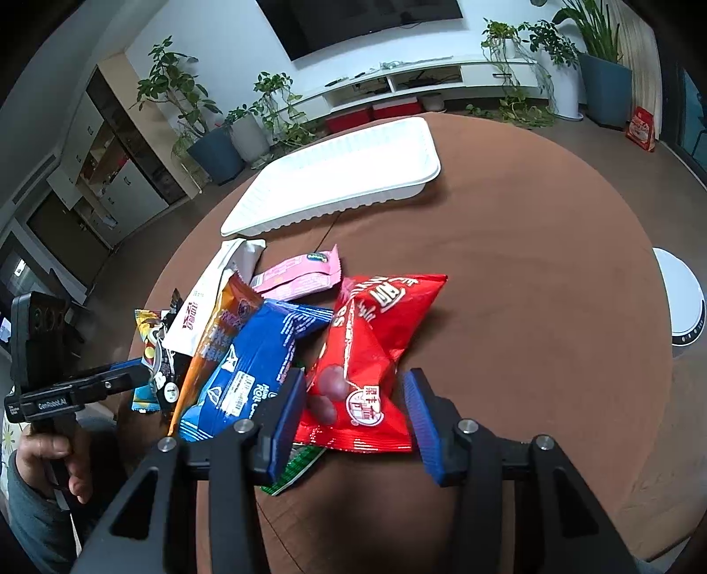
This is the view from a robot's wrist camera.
Distance of the green packet near 296,468 from the lens (inches)?
About 5 inches.
The green packet near 296,468 and the pink packet near 301,273: distance (inches)?
roughly 6 inches
Depth comparison between the orange bar near 222,326 and the red bag near 370,335: which is farther?
That's the orange bar.
Order the spot at 513,262 and the spot at 362,406 by distance to the camera: which is closest?
The spot at 362,406 is closest.
How far does the camera sit from the pink packet near 301,273 (inches)?
Looks like 9 inches.
